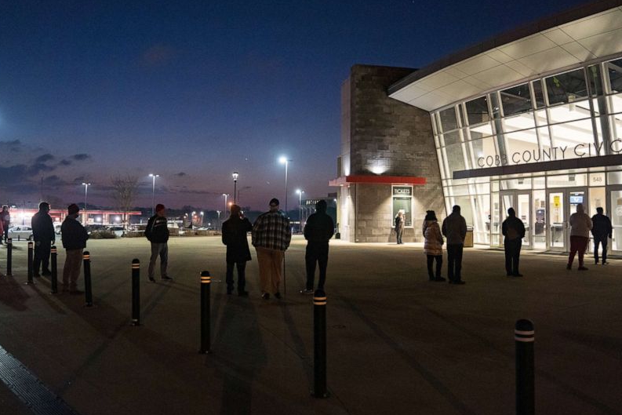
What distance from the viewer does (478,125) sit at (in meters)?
26.4

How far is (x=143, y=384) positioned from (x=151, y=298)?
4.94 m

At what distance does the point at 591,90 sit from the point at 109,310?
19724 mm

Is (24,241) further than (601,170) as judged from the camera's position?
Yes

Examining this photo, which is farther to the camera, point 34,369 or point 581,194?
point 581,194

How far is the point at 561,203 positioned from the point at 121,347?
20.1 m

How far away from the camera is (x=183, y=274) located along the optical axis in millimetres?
13661

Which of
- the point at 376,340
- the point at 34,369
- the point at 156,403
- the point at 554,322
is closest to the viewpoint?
the point at 156,403

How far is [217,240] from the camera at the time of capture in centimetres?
3323

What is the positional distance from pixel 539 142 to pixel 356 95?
33.6 feet

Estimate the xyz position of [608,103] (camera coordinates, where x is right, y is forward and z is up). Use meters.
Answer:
(11.24, 20.39, 3.93)

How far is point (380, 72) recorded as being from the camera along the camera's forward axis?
29.9 metres

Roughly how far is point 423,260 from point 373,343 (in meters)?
12.0

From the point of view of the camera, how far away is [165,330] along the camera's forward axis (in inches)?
292

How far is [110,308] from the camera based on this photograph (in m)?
9.02

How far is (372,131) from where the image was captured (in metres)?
29.6

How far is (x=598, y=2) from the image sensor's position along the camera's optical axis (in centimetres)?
1765

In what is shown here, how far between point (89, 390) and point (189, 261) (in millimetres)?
12448

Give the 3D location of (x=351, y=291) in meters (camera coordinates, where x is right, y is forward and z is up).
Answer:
(0.84, 11.05, -1.73)

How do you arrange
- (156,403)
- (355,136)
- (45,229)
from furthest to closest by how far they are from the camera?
(355,136), (45,229), (156,403)

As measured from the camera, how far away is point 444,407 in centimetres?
469

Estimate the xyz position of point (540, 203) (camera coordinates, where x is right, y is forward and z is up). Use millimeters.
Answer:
(9780, 23009, 182)

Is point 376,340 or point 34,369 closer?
point 34,369
